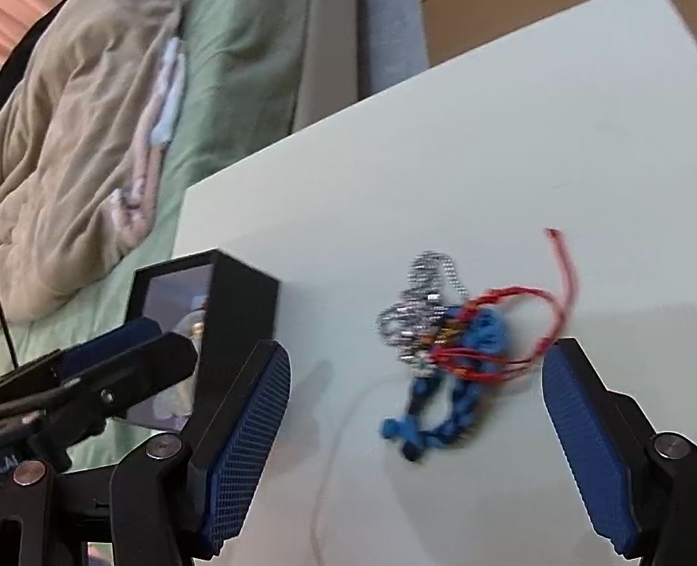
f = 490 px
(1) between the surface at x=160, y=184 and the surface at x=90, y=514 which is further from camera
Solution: surface at x=160, y=184
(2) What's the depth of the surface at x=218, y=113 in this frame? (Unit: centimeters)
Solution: 56.1
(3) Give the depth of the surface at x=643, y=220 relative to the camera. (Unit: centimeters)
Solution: 19.8
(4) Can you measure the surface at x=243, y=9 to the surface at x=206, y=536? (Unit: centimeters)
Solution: 75.1
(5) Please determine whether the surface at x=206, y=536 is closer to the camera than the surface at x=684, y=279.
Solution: Yes.
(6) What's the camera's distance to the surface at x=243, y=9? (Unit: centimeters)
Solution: 65.5
